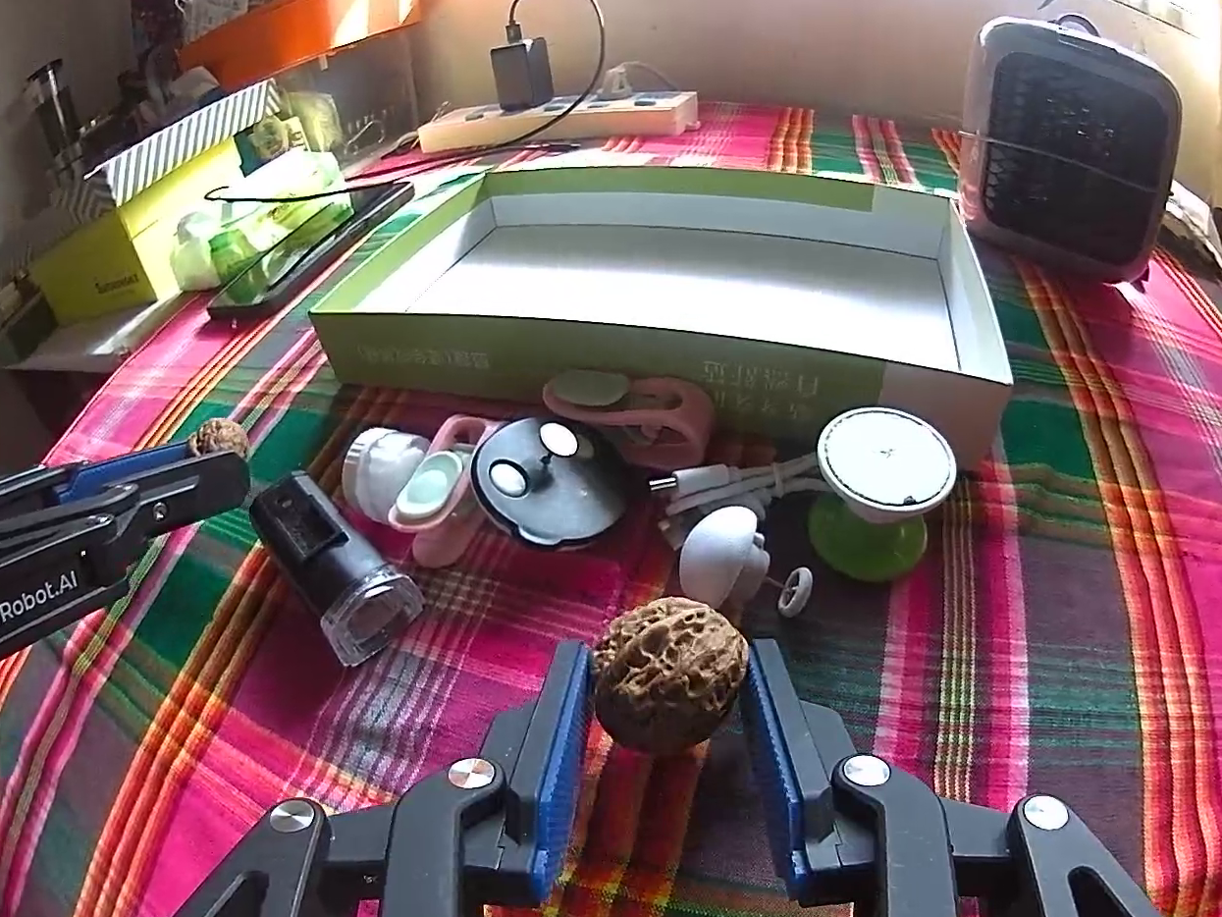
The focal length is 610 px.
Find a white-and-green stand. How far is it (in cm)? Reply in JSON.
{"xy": [881, 476], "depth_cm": 13.1}
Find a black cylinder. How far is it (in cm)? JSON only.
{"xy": [337, 565], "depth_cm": 13.6}
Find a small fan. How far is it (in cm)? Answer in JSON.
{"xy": [1073, 147], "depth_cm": 20.2}
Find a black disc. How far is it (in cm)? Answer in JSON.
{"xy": [548, 481], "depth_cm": 15.4}
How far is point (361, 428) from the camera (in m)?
0.203
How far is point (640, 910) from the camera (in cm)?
10.1
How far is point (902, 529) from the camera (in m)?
0.145
